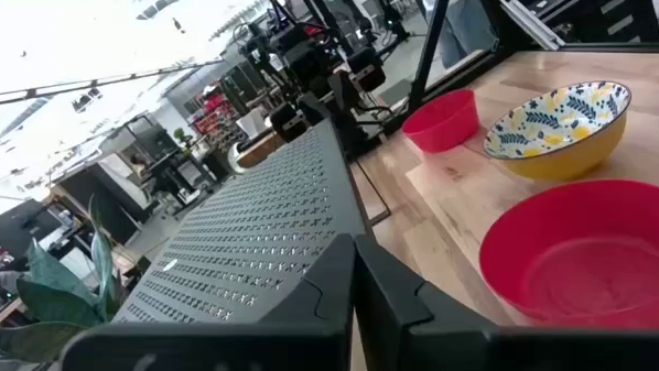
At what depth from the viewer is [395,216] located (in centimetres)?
47.6

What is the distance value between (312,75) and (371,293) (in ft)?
1.730

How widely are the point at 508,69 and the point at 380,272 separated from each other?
70.2cm

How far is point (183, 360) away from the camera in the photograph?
0.035m

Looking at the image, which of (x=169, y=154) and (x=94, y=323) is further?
(x=169, y=154)

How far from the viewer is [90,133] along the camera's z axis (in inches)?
165.69

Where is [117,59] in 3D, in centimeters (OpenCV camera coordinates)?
(-252.1, -149.2, 420.1)

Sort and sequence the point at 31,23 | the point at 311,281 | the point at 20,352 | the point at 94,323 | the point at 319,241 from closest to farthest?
1. the point at 311,281
2. the point at 319,241
3. the point at 20,352
4. the point at 94,323
5. the point at 31,23

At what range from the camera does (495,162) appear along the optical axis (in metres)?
0.439

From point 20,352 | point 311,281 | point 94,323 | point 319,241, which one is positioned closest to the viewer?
point 311,281

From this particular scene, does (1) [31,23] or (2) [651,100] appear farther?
(1) [31,23]

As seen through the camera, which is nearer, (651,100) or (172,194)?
(651,100)

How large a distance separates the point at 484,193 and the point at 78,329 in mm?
438

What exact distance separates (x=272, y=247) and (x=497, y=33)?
2.276ft

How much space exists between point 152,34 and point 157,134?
1192 mm

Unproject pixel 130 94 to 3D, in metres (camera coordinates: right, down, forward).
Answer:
(-2.424, -1.114, 4.310)

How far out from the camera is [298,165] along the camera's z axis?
35.8cm

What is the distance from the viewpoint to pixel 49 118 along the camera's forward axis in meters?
4.044

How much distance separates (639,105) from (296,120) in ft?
1.400

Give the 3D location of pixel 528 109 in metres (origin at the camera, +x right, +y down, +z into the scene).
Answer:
(0.216, -0.083, 0.389)

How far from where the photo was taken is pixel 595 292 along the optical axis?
24.5 cm

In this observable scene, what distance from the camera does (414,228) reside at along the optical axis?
0.428 metres

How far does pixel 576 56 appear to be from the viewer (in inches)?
21.30
